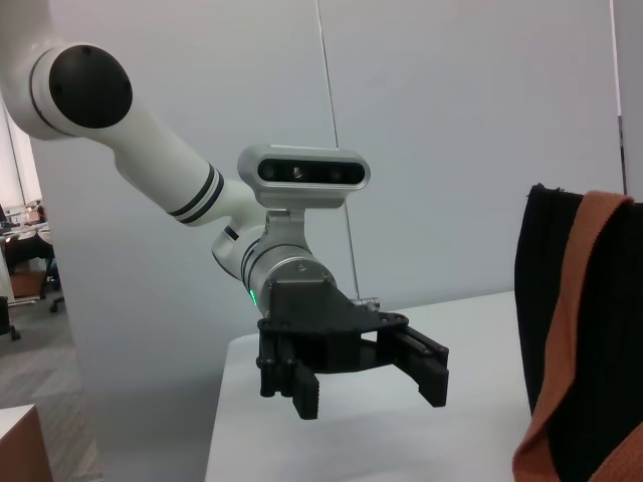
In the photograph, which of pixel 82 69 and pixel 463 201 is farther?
pixel 463 201

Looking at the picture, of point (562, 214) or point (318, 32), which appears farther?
point (318, 32)

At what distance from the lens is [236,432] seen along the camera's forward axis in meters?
0.538

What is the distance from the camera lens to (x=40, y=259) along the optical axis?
179.85 inches

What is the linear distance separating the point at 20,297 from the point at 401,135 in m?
4.468

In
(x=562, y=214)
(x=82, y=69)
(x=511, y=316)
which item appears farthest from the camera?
(x=511, y=316)

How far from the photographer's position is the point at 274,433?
1.727 ft

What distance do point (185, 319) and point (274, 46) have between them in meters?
0.390

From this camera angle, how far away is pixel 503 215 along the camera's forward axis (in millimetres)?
872

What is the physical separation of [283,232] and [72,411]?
8.010ft

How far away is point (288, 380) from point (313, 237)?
483mm

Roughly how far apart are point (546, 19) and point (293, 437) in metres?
0.652

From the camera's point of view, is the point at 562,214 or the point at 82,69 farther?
the point at 82,69

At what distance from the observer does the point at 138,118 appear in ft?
1.639

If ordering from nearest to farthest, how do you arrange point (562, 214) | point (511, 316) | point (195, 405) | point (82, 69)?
1. point (562, 214)
2. point (82, 69)
3. point (511, 316)
4. point (195, 405)

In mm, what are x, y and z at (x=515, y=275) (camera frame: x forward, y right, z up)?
(332, 102, -18)

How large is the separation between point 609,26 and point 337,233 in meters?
0.469

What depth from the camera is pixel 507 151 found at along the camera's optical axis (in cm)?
85.8

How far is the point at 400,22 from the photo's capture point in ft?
2.673

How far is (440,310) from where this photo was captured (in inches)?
32.41

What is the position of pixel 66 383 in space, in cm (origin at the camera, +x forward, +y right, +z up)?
(295.9, -126.0, -67.9)

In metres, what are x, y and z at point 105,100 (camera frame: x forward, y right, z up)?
(0.461, -0.167, 0.106)

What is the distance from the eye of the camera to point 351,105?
0.826 meters
